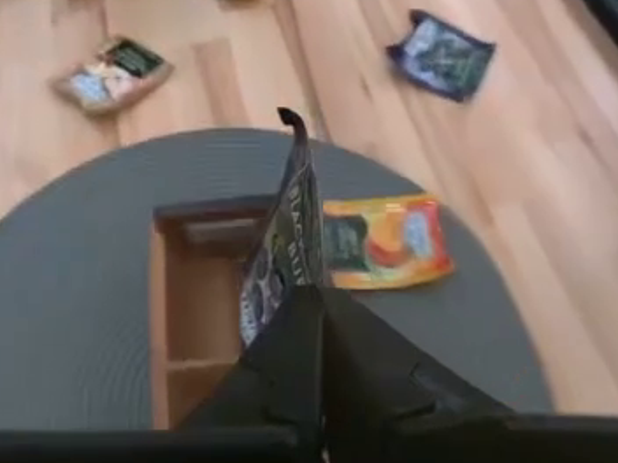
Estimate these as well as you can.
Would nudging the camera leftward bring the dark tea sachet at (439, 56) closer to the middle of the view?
no
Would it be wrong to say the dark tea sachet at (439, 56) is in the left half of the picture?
yes
